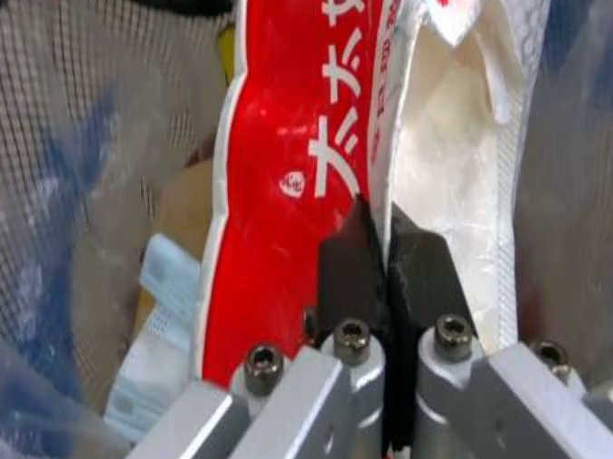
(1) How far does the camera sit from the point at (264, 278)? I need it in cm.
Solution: 14.6 cm
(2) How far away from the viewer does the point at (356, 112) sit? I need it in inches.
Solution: 5.8 in
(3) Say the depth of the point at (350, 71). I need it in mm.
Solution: 148 mm
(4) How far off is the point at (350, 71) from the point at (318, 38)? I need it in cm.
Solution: 1.6 cm
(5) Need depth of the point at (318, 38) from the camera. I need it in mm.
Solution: 154 mm
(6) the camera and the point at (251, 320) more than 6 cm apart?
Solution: yes
